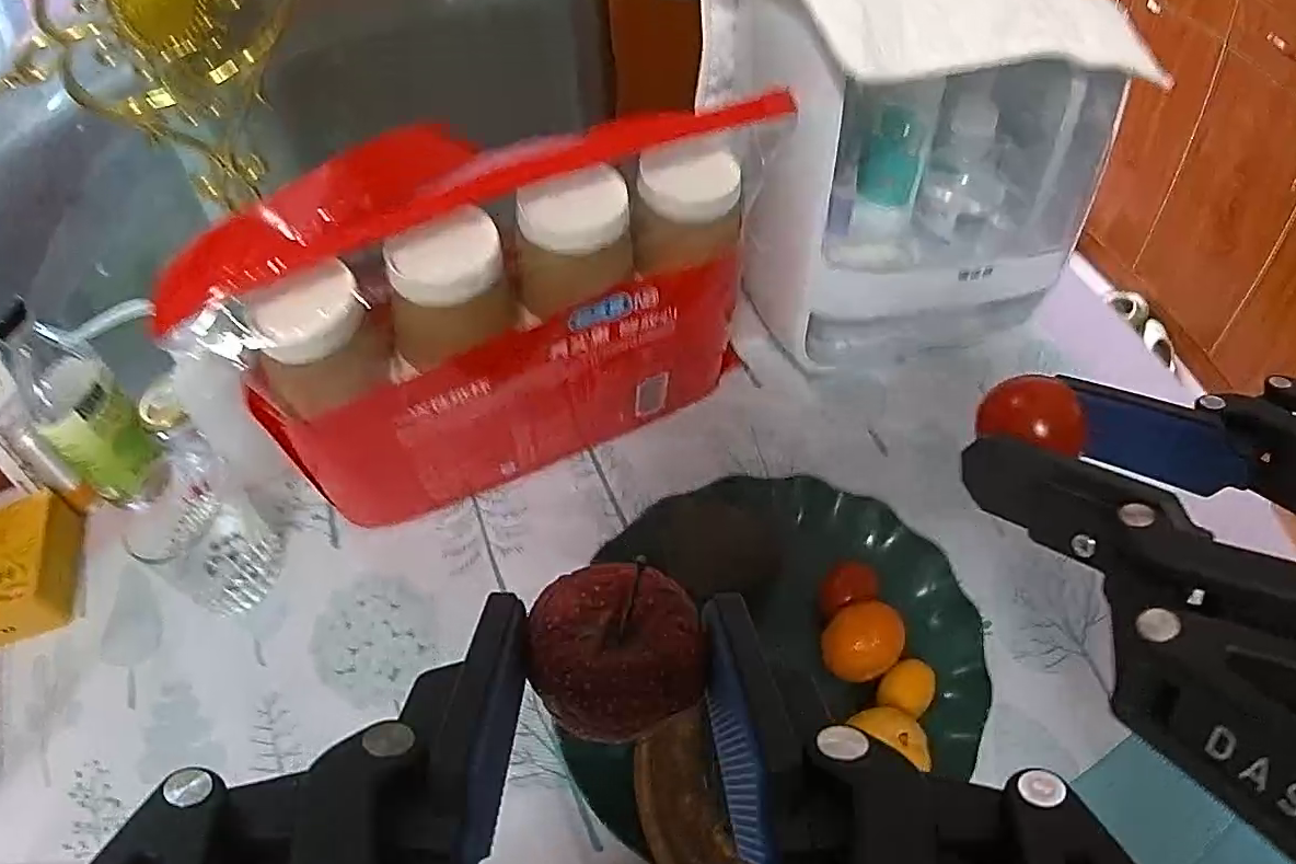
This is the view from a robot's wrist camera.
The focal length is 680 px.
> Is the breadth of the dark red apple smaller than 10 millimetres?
No.
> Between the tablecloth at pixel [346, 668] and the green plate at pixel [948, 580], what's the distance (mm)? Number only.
363
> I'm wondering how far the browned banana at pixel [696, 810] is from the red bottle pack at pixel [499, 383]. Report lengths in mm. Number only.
234
